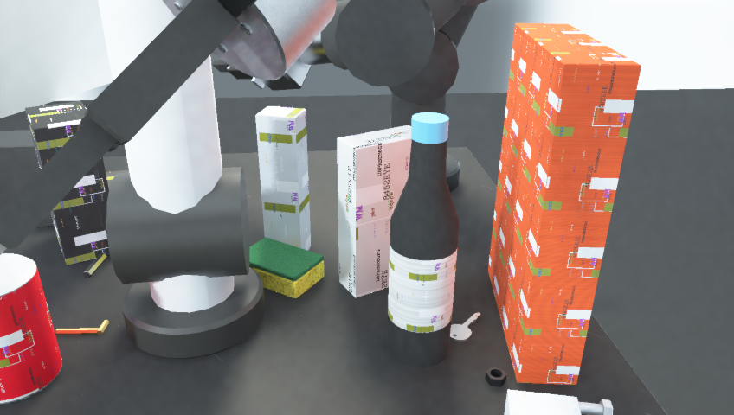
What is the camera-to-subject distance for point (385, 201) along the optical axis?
0.622 metres

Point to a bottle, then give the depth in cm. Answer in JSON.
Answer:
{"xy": [423, 251], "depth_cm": 49.7}

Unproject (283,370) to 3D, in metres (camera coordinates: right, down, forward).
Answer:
(-0.077, 0.150, 0.545)

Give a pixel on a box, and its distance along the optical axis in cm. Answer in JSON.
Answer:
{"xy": [556, 192], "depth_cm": 45.1}

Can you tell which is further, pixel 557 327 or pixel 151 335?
pixel 151 335

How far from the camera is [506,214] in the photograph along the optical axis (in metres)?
0.600

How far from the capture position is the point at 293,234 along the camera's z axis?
2.330 ft

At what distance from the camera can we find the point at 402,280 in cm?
51.7

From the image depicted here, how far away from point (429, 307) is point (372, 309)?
124 millimetres

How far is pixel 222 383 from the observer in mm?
529

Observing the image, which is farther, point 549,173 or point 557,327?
point 557,327

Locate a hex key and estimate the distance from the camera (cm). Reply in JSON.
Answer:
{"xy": [83, 330], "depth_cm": 59.0}

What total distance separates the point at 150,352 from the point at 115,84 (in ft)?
1.414

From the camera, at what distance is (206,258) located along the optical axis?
1.754ft

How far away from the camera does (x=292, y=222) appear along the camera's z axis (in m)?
0.704

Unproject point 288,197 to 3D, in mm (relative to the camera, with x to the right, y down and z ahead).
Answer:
(-91, -12, 690)

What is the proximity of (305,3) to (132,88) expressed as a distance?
71 mm

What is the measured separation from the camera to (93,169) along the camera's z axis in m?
0.684

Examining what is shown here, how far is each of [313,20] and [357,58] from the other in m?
0.430

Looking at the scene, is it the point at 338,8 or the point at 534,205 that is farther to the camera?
the point at 338,8
